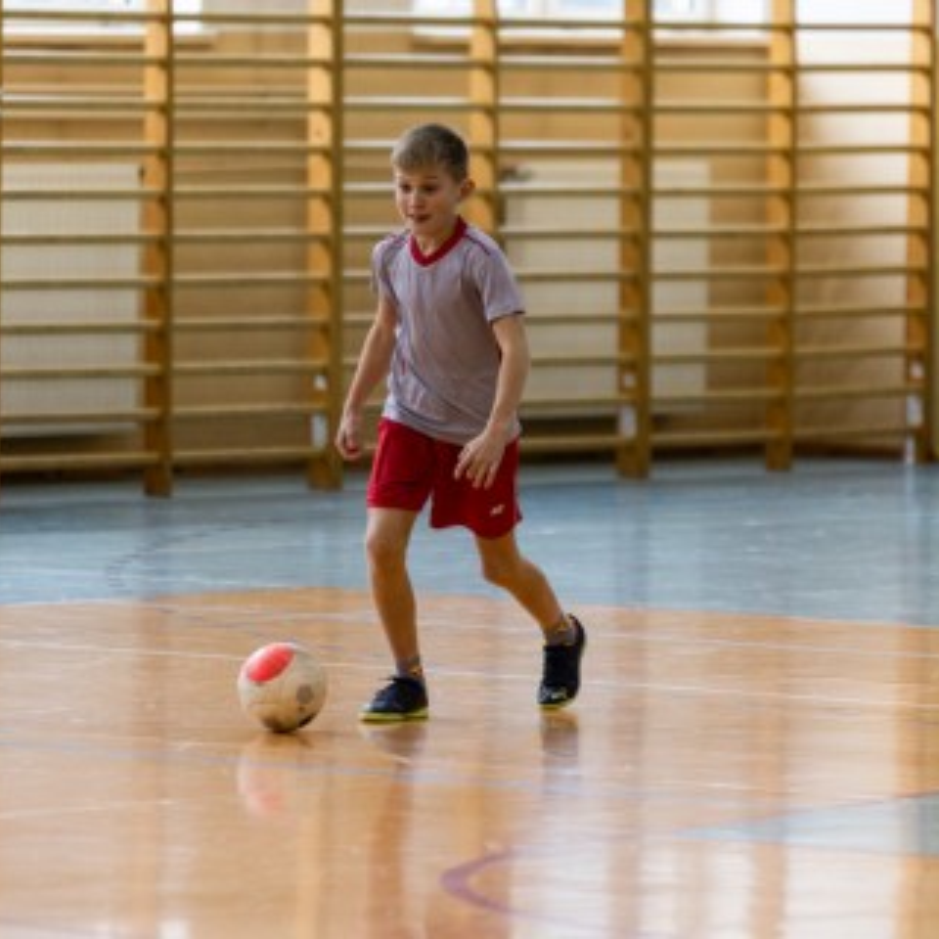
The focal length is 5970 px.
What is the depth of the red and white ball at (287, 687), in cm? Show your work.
Edges: (281, 642), (281, 733)
True span ≈ 19.2 cm
Span in pixels = 733 - 642 = 91 px
Distance from the camera = focal length × true span / span in pixels = 5970 × 19.2 / 91 = 1259.6 cm
